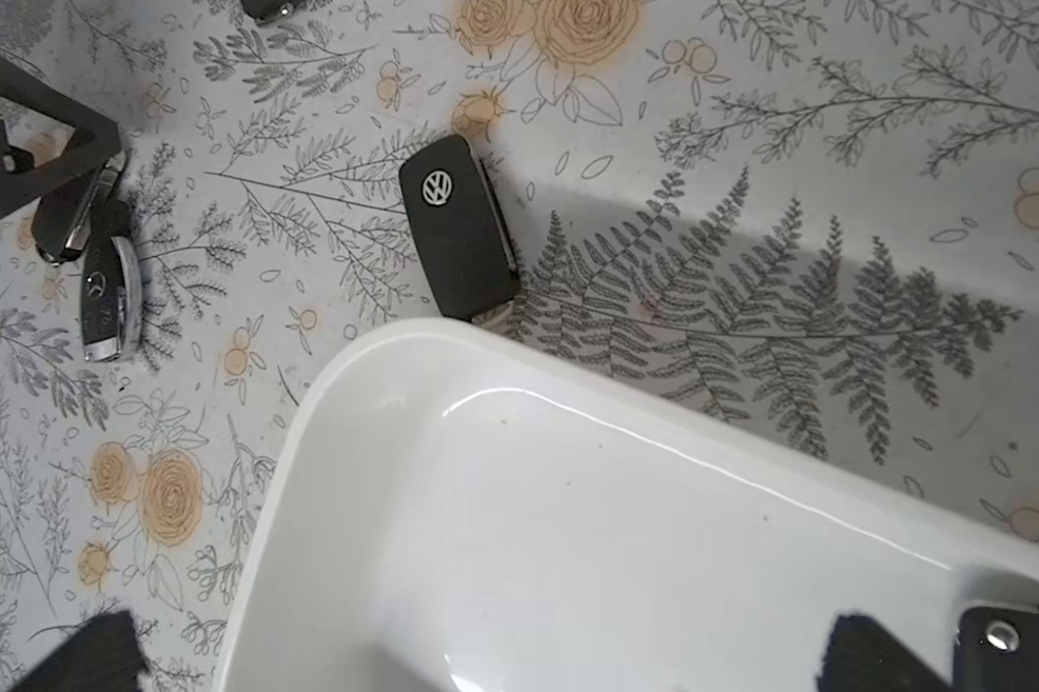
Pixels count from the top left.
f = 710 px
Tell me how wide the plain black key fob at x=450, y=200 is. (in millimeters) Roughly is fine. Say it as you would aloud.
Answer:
thirty-four millimetres
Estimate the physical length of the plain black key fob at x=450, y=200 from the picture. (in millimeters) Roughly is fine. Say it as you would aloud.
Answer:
sixty-three millimetres
